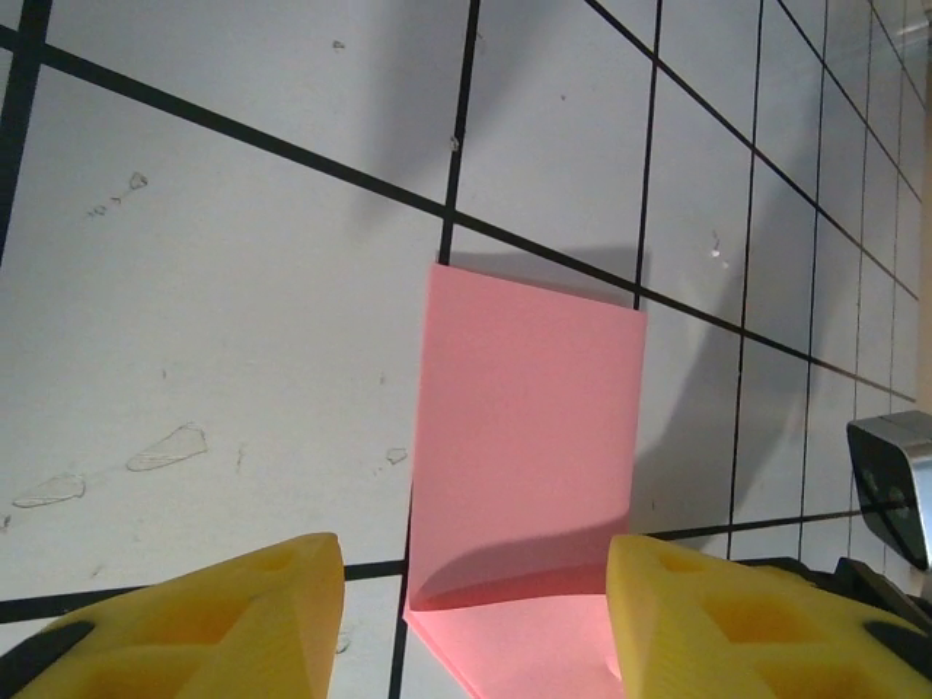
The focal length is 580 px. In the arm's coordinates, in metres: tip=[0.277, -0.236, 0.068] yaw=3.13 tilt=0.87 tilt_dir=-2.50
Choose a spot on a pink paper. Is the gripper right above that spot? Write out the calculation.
Pink paper: at (529, 367)
Going straight down, the gripper lands at: (301, 501)
Offset right in the picture ≈ 0.080 m
Offset up in the picture ≈ 0.032 m
Picture right, in the arm's axes = (cos(yaw), sin(yaw)) = (cos(3.13), sin(3.13)) = (-1.000, 0.012)
Picture up, in the arm's axes = (-sin(yaw), cos(yaw)) = (-0.012, -1.000)
Move = offset right × picture right + offset up × picture up = 0.080 × (-1.000, 0.012) + 0.032 × (-0.012, -1.000) = (-0.080, -0.031) m
New position = tip + move = (0.277, -0.236) + (-0.080, -0.031) = (0.197, -0.267) m
Distance to move = √((-0.080)² + (-0.031)²) = 0.086 m
Lined up (within 0.02 m)? 0.086 ≥ 0.02, so no
